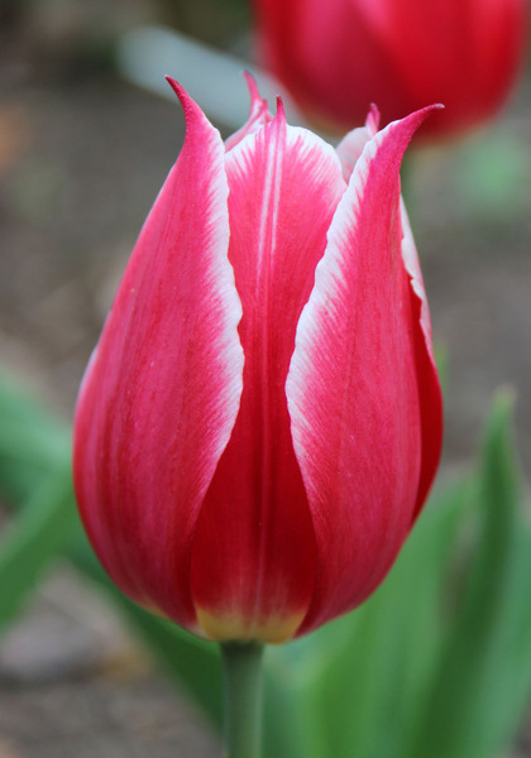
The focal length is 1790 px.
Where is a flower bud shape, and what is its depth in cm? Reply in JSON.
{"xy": [263, 382], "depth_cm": 20.0}
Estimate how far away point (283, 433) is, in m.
0.20
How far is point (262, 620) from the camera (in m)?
0.21
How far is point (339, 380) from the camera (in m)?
0.20
